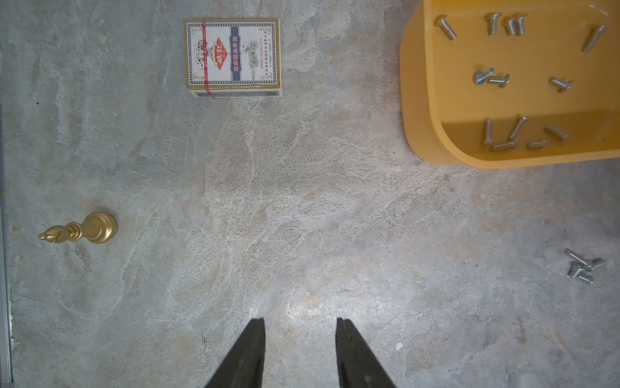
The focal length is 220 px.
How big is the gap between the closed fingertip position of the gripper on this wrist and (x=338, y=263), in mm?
136

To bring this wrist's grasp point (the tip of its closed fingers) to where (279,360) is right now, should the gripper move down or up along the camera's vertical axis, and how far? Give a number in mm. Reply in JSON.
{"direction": "down", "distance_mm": 105}

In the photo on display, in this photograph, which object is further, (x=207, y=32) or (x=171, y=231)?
(x=171, y=231)

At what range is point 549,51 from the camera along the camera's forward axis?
217mm

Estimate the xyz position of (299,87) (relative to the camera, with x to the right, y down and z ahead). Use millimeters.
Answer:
(-3, -109, 218)

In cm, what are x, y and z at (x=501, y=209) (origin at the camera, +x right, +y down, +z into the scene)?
(21.0, 0.6, 22.7)

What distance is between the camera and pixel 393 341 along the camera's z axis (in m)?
0.23

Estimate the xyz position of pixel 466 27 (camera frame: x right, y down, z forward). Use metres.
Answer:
(0.162, -0.162, 0.214)

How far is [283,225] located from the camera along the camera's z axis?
22.3 cm

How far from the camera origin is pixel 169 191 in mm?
219

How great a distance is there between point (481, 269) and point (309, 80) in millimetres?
258

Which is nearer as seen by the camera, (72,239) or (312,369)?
(72,239)

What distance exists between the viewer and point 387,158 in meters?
0.22

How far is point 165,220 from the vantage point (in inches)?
8.67

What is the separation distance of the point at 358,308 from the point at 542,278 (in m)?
0.20

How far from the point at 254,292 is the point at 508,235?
0.893ft

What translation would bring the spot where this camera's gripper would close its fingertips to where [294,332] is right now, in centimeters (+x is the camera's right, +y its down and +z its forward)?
(-0.8, 7.6, 13.3)

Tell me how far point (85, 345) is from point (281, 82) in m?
0.32

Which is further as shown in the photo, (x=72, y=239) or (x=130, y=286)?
(x=130, y=286)

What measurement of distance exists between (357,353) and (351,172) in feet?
0.57

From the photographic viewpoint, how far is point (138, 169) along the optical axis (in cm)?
21.8

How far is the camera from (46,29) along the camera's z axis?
21.0 centimetres

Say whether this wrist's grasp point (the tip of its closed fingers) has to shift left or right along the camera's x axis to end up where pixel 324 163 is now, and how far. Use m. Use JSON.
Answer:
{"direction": "right", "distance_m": 0.023}

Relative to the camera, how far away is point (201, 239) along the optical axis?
0.22 meters

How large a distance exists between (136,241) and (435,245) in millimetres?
309
